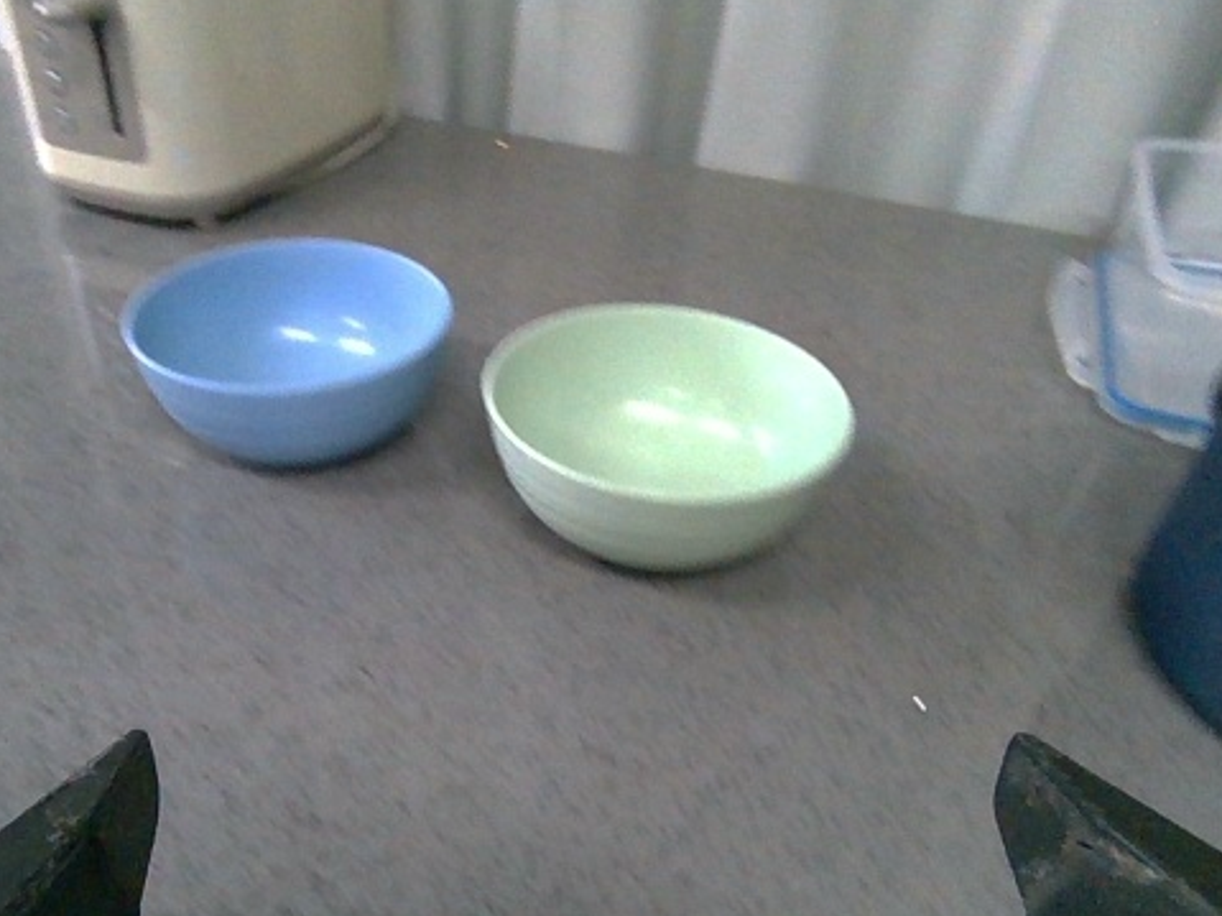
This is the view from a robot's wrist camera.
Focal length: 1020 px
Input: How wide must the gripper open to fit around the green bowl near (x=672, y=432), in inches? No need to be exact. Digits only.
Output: 5
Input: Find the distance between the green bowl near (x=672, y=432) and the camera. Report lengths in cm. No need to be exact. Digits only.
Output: 44
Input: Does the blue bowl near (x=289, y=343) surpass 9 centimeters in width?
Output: yes
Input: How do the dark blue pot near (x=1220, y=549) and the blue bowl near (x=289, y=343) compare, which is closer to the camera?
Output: dark blue pot
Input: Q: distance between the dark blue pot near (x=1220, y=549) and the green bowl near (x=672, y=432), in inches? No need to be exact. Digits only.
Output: 8
